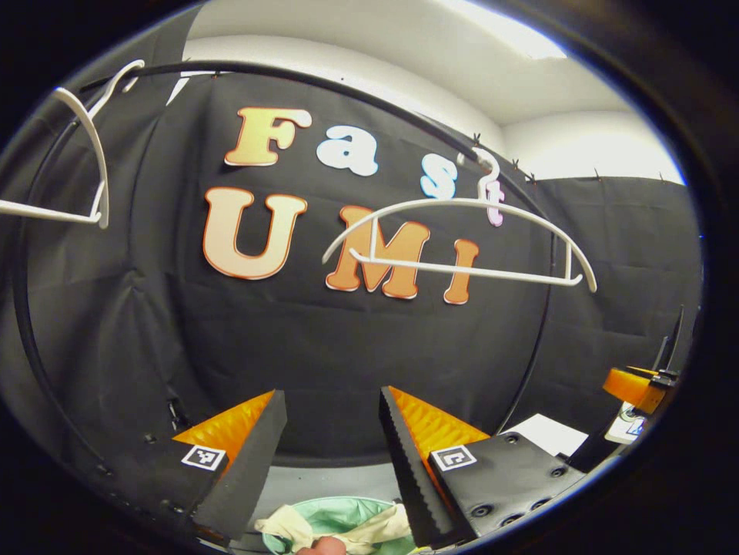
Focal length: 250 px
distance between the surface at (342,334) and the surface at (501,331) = 74.4 centimetres
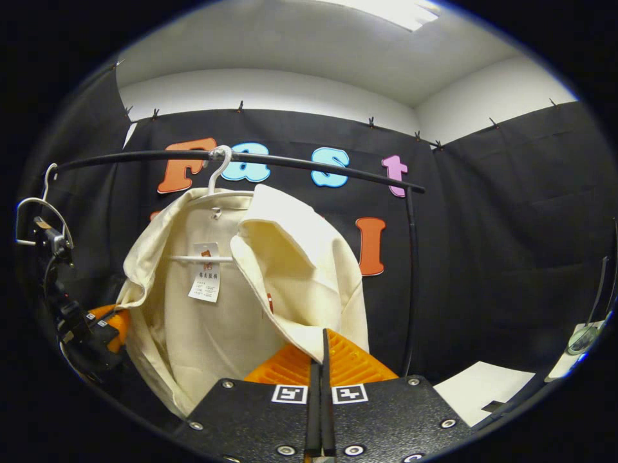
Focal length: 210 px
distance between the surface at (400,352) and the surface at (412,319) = 78.6 centimetres
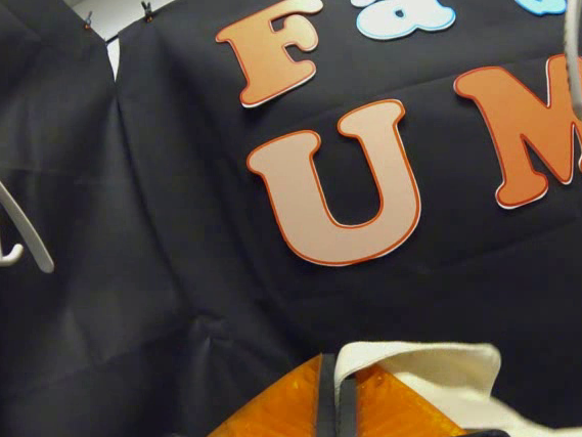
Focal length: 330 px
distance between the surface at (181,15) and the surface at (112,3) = 48.4 centimetres
